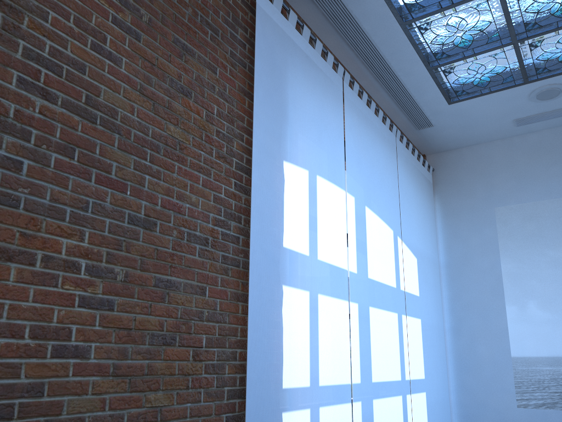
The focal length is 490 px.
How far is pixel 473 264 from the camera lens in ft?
19.9

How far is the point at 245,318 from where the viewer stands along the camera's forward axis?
282 cm

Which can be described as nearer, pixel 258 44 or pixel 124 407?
pixel 124 407

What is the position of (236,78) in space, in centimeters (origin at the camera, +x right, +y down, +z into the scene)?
(-28, -96, 308)

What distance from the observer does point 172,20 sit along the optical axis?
2.64m

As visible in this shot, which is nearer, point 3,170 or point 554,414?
point 3,170

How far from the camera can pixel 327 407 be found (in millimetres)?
3331

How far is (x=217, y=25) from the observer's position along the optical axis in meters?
2.98

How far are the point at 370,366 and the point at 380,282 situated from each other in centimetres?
81

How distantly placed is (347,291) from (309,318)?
25.6 inches

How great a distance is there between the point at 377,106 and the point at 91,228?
12.2ft

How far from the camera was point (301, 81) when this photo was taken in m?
3.67

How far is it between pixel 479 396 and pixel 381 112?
11.4 feet

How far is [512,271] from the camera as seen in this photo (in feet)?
19.1

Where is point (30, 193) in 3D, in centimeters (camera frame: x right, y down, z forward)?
(-94, -14, 182)

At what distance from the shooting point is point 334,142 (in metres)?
4.02

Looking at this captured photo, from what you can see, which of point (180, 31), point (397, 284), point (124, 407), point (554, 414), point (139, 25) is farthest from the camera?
point (554, 414)

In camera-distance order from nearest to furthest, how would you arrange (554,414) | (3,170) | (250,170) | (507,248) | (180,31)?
(3,170)
(180,31)
(250,170)
(554,414)
(507,248)

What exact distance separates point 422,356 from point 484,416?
1.24 metres

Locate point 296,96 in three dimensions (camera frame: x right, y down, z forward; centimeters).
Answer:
(11, -98, 357)

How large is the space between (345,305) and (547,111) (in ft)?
12.0

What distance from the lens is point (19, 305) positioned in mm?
1731

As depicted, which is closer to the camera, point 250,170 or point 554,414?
point 250,170
